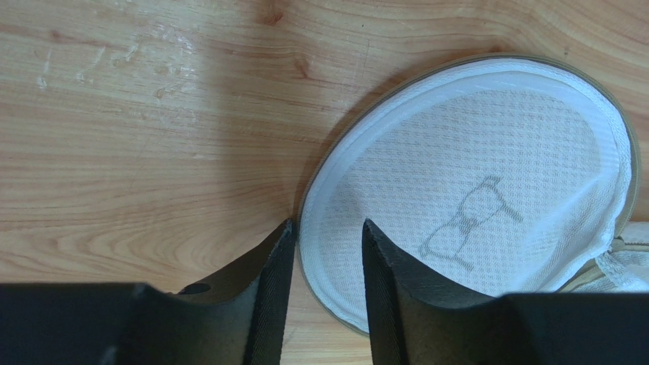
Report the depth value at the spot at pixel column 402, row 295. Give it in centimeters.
~7.0 centimeters

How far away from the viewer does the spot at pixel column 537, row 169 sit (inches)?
~6.1 inches

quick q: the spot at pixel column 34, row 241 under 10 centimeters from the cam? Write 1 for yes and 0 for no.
0

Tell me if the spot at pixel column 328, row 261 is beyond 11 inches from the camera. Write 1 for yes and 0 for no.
0

